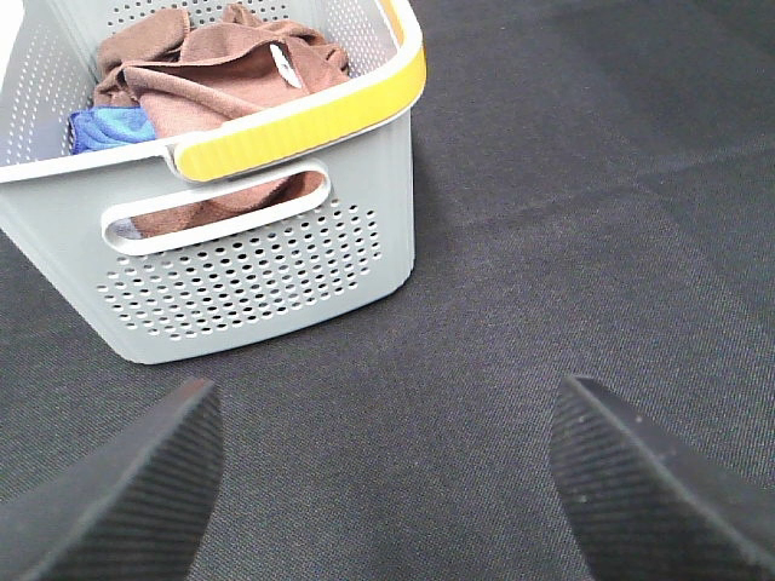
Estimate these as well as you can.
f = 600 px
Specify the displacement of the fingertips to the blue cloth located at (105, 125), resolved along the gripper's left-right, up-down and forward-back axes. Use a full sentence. The hand-frame displacement from the fingertips to the blue cloth located at (105, 125) is 21.8 cm to the left, 0.5 cm up and 39.2 cm forward.
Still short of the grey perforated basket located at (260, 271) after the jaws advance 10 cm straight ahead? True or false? true
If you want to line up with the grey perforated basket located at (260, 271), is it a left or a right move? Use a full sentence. To line up with the grey perforated basket located at (260, 271), the gripper must shift left.
